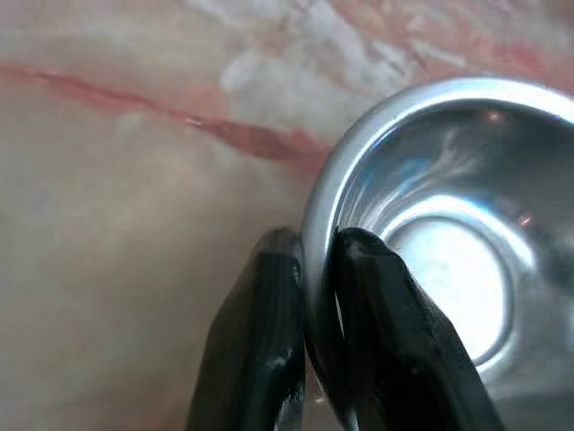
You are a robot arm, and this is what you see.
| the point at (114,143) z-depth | 5.2 in. |
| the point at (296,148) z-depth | 5.9 in. |
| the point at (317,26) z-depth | 7.6 in. |
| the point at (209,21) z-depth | 6.8 in. |
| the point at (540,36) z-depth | 10.0 in. |
